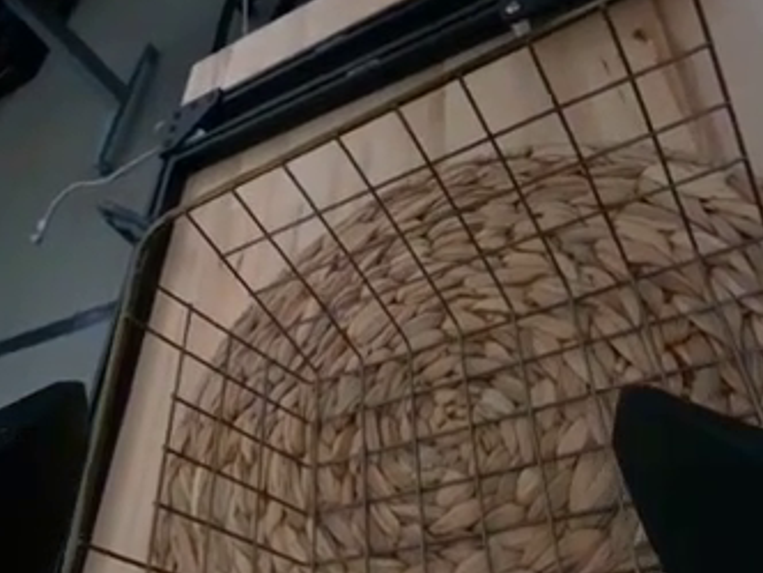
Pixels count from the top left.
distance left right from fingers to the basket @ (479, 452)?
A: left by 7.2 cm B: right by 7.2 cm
B: right by 7.2 cm
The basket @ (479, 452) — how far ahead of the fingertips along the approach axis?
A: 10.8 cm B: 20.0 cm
B: 20.0 cm
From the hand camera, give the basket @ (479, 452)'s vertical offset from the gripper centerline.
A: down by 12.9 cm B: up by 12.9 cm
A: down by 12.9 cm
